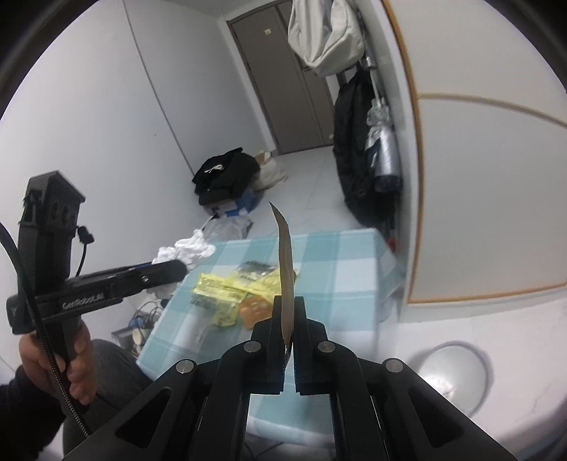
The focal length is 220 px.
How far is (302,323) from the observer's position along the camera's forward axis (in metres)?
0.096

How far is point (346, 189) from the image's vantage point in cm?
61.1

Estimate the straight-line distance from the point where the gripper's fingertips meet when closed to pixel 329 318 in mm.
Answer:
208

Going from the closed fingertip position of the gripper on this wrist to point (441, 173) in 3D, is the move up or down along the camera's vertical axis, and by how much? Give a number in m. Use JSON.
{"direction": "up", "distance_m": 0.169}

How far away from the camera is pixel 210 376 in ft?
0.221

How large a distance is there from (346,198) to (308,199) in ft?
2.933

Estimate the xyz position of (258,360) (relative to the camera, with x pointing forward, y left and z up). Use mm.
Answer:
(75, 12, -44)

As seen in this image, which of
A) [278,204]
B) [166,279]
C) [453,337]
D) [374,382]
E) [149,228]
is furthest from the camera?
[278,204]

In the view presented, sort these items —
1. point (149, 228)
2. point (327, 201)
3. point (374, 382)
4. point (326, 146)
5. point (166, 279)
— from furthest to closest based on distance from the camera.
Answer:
point (326, 146), point (327, 201), point (149, 228), point (166, 279), point (374, 382)

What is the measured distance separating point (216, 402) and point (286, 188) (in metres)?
1.802

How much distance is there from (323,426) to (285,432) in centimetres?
4.8

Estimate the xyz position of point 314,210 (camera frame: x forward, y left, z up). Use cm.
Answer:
(138.5, -16.5, 22.5)

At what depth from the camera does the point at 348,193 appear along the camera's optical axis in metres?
0.606

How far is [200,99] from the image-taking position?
1.431 metres

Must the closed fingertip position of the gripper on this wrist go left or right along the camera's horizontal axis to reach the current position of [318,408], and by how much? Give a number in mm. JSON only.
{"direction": "right", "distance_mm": 36}

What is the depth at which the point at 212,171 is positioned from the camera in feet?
4.316

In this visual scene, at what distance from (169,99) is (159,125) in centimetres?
25.3

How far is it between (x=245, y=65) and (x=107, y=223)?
228.6cm

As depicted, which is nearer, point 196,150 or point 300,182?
point 196,150

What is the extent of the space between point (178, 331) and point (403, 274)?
1.863 feet

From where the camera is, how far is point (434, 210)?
0.366m

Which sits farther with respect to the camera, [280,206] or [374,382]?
[280,206]

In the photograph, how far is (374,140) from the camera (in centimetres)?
42.8

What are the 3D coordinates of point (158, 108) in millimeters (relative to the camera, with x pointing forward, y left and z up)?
(1077, 887, 940)

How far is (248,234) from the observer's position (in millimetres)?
1404

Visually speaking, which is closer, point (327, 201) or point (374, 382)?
point (374, 382)

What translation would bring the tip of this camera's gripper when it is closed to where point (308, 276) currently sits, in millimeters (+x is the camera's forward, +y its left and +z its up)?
(264, -35, -19)
